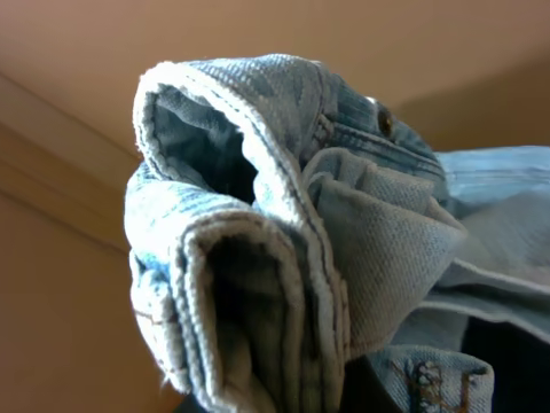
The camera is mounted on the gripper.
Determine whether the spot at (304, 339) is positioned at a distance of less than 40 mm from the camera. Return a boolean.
false

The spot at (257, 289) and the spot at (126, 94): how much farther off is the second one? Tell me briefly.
Approximately 243 mm.

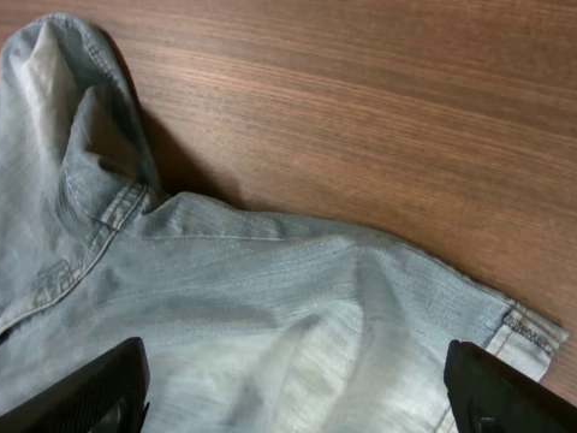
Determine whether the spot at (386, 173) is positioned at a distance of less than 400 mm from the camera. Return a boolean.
true

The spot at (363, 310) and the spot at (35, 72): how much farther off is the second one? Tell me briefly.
Approximately 72 mm.

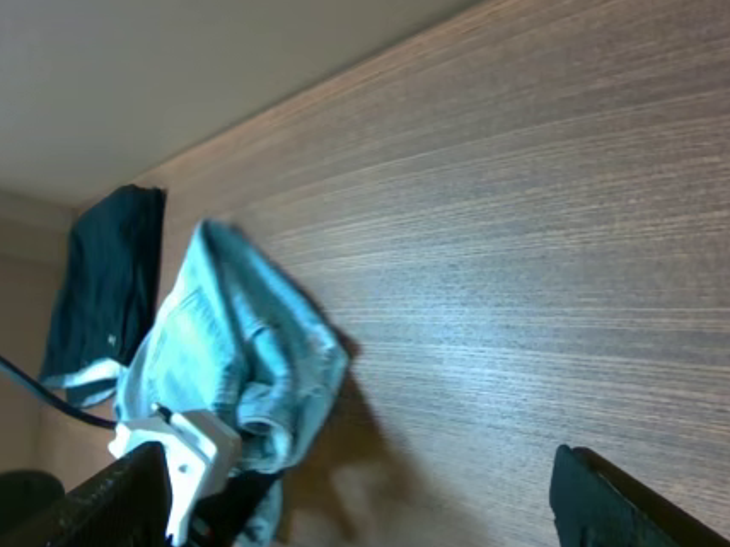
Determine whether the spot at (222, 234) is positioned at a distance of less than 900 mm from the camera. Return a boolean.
true

